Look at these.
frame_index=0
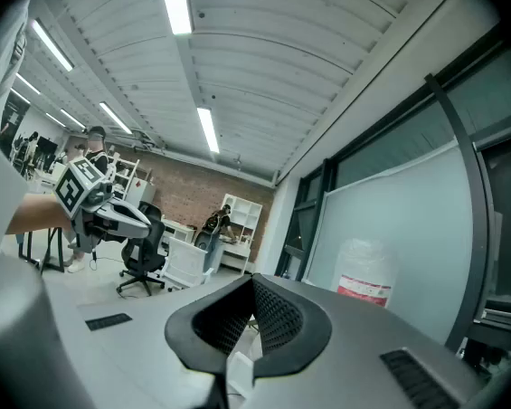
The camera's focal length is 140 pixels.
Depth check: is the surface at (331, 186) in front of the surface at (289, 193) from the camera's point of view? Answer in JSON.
{"estimate": true}
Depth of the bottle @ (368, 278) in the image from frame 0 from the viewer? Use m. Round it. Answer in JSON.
{"estimate_m": 0.3}
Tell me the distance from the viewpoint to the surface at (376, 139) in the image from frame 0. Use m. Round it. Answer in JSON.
{"estimate_m": 1.1}
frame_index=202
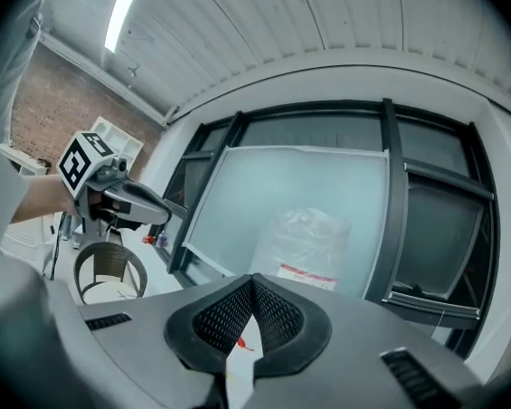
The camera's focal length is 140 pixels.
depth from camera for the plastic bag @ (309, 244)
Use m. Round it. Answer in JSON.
{"estimate_m": 0.3}
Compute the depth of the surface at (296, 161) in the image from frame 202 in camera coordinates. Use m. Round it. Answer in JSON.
{"estimate_m": 1.1}
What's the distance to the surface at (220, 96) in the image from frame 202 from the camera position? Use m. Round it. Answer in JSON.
{"estimate_m": 1.5}
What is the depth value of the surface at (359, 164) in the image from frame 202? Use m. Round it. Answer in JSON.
{"estimate_m": 0.8}
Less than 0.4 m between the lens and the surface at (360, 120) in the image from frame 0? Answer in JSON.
{"estimate": false}
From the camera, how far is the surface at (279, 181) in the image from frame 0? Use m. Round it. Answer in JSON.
{"estimate_m": 3.4}
